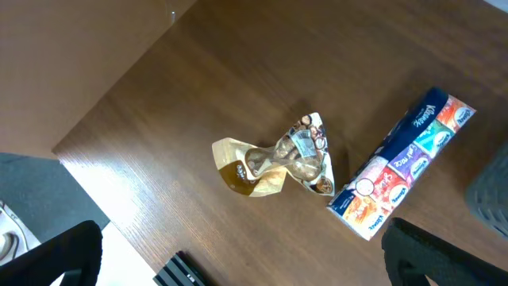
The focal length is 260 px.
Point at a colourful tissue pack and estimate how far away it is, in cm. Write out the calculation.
Position in the image: (369, 198)
Edge pixels: (347, 224), (454, 97)
Apparent span = √((454 − 347)² + (224 − 97)²) = 166 px
Physical span ≈ 26.4 cm
Distance from the camera = focal length × physical span / apparent span = 260 × 26.4 / 166 = 41.3 cm
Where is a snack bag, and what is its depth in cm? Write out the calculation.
Position in the image: (252, 167)
Edge pixels: (222, 176), (328, 152)
Apparent span = √((328 − 222)² + (176 − 152)²) = 109 px
Physical span ≈ 18.3 cm
Distance from the camera = focal length × physical span / apparent span = 260 × 18.3 / 109 = 43.7 cm
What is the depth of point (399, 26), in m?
0.508
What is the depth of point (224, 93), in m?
0.526
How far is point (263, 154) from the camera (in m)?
0.456
